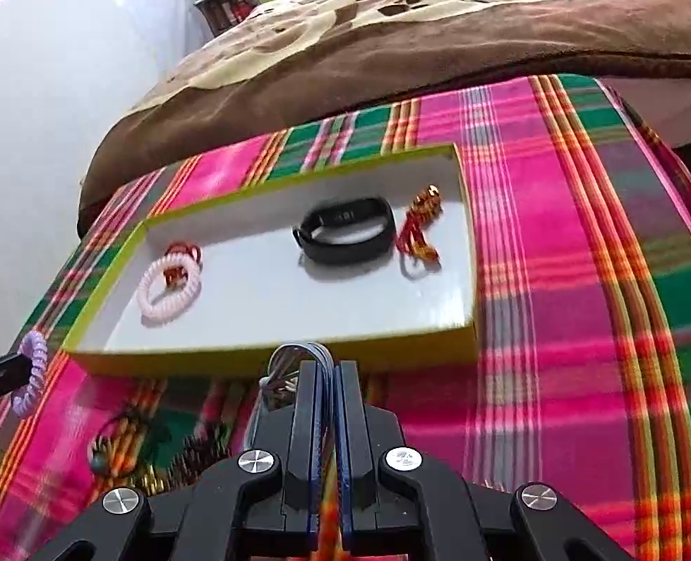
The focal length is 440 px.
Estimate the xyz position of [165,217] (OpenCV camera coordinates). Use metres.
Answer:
(-0.159, -0.055, 0.359)

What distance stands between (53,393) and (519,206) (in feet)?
1.234

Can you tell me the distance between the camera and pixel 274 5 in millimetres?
1529

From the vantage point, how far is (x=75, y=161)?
1.487 metres

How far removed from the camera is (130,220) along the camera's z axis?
461 mm

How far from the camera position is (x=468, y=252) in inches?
9.69

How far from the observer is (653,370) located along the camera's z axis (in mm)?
157

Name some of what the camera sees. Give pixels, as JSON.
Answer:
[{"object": "thin blue-grey string bracelet", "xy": [298, 353]}]

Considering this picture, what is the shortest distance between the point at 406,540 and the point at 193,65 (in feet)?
4.009

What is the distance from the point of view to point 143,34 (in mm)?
1840

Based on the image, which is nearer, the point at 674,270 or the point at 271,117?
the point at 674,270

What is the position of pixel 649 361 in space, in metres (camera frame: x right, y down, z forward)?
(0.139, 0.038, 0.161)

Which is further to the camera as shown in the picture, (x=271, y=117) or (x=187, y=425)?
(x=271, y=117)

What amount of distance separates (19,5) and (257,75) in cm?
137.2

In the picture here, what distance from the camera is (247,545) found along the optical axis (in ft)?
0.219

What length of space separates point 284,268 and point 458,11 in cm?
80.8

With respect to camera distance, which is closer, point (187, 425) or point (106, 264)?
point (187, 425)

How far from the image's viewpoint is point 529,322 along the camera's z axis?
0.657 ft
